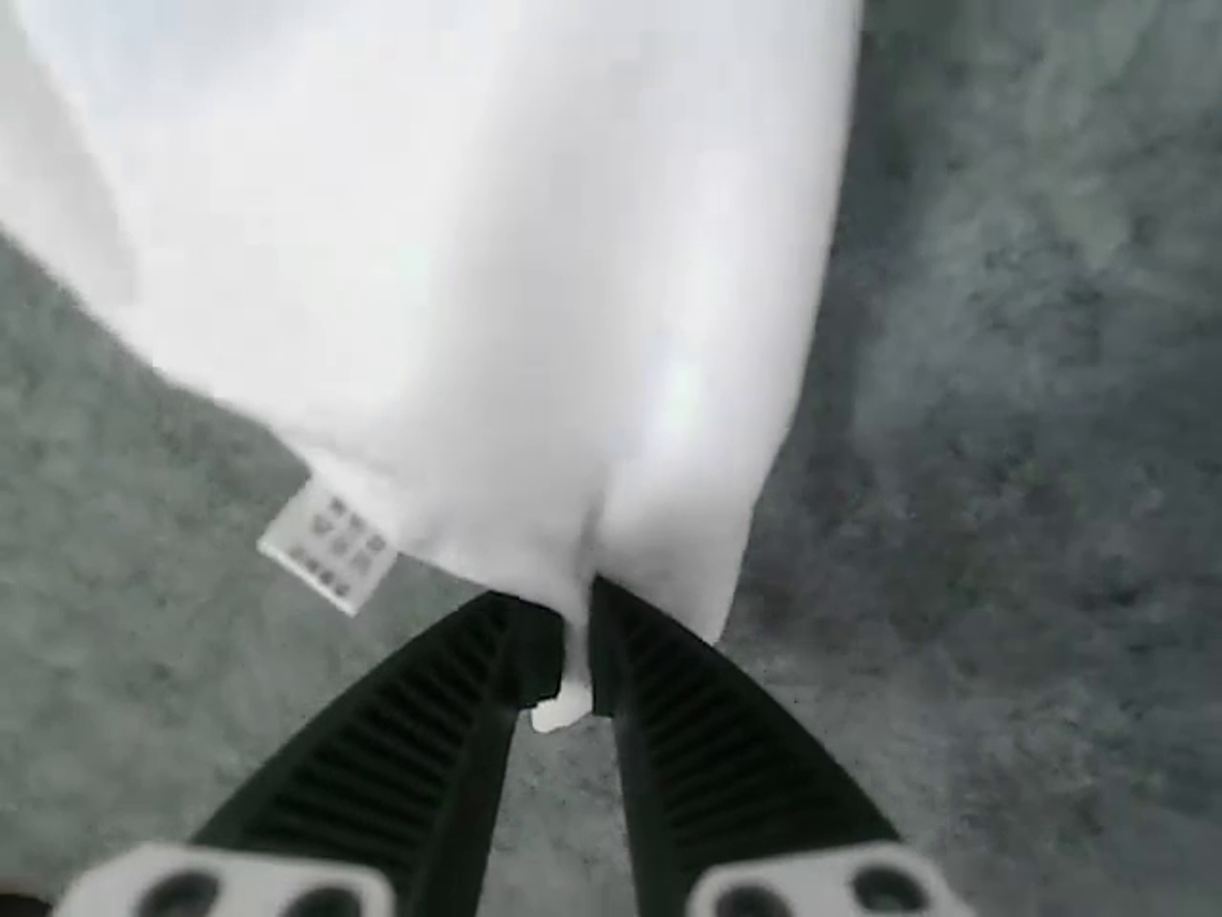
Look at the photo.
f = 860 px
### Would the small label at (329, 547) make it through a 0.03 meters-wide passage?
Yes.

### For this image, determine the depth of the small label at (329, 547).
Its depth is about 130 millimeters.

